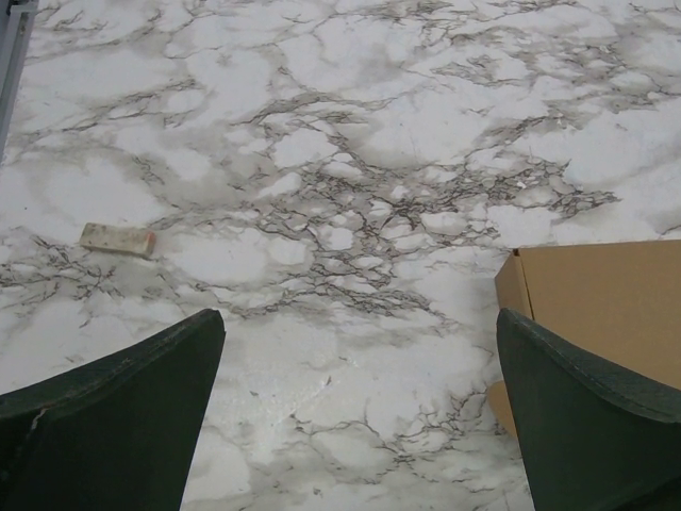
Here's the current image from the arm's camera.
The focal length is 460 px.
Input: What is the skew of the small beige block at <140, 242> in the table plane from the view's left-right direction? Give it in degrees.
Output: 7 degrees
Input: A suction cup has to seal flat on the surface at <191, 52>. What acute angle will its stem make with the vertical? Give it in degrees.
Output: 0 degrees
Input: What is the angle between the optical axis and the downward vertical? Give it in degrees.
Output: 23 degrees
